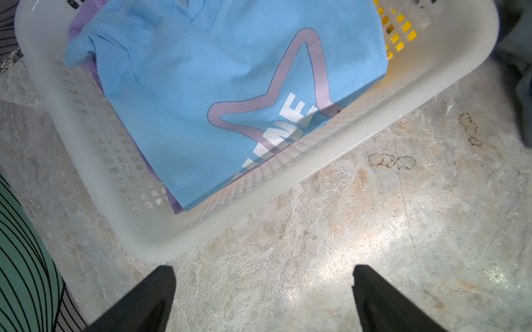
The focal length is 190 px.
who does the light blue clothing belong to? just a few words can't tell from the photo
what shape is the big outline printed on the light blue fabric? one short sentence it looks like a star.
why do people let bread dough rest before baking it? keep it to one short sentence resting gives the yeast time to make gas so the dough rises.
From this vantage point, how far off is the light blue t-shirt located at (216, 86)? In mm, please. Number only. 192
Euclidean distance, fingertips → the white basket located at (161, 244)? In mm, please. Number only. 108
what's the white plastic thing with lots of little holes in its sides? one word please basket
